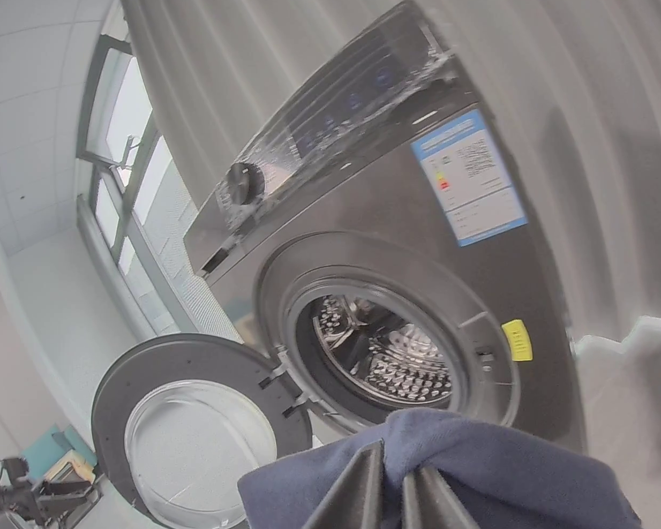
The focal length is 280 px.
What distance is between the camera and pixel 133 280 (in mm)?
3226

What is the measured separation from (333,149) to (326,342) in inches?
16.63

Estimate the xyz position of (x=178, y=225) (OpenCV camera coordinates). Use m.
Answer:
(-1.286, -0.349, 2.256)

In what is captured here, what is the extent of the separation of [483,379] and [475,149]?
276 mm

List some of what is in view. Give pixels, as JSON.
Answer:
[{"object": "blue garment", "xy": [535, 509]}]

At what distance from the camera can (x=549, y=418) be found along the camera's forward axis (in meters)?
0.252

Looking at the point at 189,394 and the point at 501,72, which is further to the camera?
the point at 501,72

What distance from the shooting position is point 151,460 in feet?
1.443

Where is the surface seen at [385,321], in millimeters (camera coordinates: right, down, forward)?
(155, 160, 759)

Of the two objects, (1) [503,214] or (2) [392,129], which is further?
(2) [392,129]

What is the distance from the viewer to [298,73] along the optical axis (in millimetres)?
850

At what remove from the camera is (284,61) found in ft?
2.824

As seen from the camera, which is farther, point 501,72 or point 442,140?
point 501,72

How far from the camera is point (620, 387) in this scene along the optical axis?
44.8cm

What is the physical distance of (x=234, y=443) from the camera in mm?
484

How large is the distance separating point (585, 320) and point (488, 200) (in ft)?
2.796

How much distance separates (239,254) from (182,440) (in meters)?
0.386

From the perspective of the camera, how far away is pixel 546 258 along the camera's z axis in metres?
0.213
